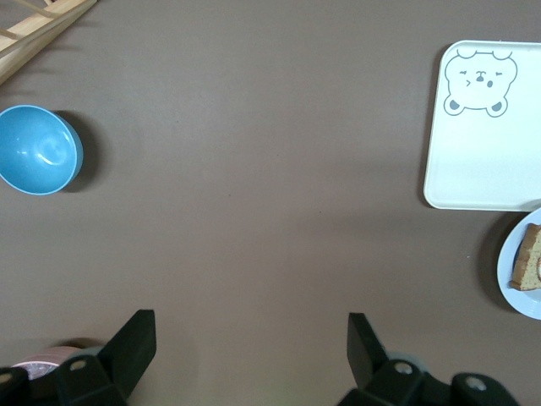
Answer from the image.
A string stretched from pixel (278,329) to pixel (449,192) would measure 0.39 metres.
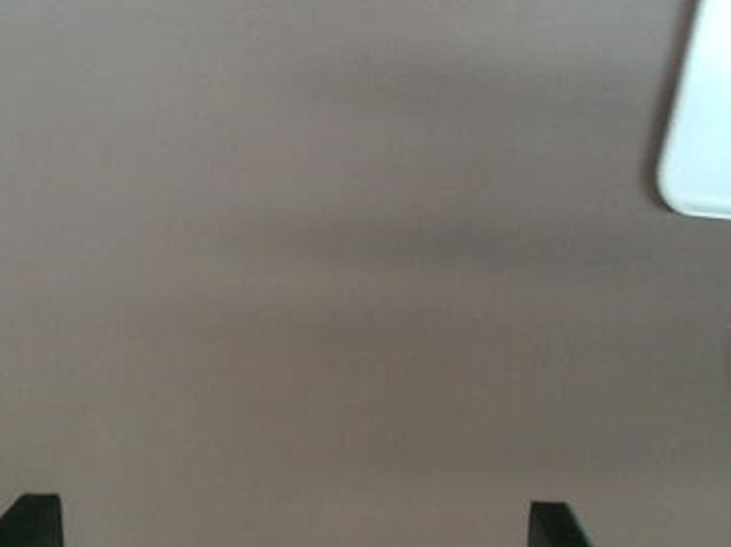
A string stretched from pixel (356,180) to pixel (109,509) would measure 0.30 metres.
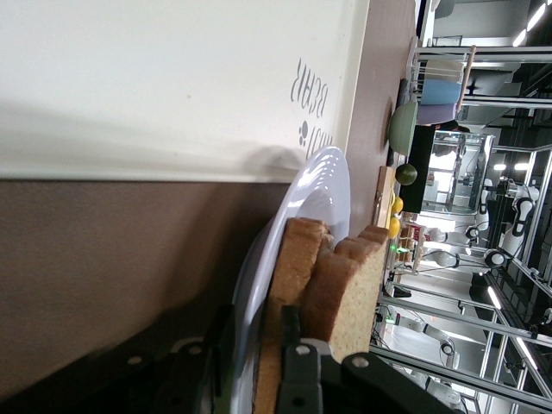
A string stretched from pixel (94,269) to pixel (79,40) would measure 0.06 metres.
